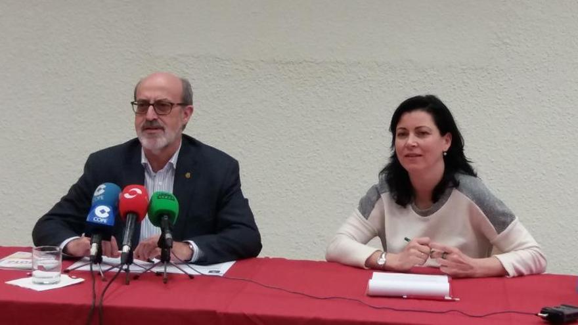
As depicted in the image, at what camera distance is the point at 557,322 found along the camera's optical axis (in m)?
1.75

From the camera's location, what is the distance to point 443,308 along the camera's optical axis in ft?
6.16

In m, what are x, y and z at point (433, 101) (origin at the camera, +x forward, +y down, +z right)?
(2.67, -0.25, 0.58)

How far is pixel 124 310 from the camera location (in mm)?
1853

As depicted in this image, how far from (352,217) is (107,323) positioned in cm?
121

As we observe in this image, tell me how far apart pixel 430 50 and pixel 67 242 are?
7.57 ft

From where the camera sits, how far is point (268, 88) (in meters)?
3.93

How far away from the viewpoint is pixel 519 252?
2.39 m

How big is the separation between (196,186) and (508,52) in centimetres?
203

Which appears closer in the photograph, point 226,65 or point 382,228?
point 382,228

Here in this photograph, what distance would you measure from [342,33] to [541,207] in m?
1.51

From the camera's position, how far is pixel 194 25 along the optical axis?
156 inches

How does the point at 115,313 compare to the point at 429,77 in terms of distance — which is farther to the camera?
the point at 429,77

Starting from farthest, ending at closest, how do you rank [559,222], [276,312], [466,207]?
[559,222], [466,207], [276,312]

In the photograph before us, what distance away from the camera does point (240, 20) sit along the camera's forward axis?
3.94 meters

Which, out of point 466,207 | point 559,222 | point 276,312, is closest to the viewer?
point 276,312

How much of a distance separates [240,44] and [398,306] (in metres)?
2.41

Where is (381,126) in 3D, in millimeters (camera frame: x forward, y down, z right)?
(3859, -210, 538)

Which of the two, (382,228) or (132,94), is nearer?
(382,228)

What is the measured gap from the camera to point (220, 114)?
3.97 metres

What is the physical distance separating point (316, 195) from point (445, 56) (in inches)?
43.2

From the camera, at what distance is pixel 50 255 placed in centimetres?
211

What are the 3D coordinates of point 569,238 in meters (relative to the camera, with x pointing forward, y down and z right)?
(3.77, 0.43, 1.59)
